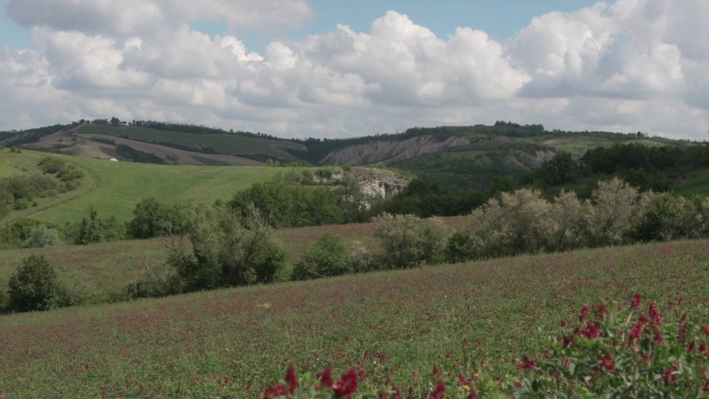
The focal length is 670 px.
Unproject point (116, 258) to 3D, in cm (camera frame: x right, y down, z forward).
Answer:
(-2218, 549, 6351)

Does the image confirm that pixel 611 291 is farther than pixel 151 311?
No

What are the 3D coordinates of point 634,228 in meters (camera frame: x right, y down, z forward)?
(18.64, 1.92, 44.09)

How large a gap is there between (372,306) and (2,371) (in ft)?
40.1

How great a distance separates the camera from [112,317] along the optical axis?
34967 mm

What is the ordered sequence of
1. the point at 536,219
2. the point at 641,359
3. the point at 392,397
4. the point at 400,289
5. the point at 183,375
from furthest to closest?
the point at 536,219
the point at 400,289
the point at 183,375
the point at 392,397
the point at 641,359

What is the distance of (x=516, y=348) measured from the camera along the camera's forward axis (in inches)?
490

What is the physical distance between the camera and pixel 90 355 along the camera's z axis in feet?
72.8

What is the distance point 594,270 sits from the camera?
26.1 m

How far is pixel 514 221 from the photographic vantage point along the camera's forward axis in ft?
148

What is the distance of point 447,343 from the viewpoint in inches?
572

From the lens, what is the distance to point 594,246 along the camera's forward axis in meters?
43.8

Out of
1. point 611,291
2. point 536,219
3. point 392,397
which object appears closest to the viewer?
point 392,397

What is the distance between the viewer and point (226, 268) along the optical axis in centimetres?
4803

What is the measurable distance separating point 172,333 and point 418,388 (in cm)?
1913

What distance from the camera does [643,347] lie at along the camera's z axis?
4.61 metres

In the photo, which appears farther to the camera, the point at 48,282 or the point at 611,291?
the point at 48,282

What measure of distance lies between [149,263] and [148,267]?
10.1 meters

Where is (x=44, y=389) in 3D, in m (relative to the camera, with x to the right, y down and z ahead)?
(-7.69, 4.71, 17.00)

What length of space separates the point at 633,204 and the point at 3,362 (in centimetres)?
3781

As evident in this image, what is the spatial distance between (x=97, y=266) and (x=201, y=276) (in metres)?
17.2

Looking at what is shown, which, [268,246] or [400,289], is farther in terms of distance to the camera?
[268,246]

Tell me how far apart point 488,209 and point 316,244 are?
13.6 metres
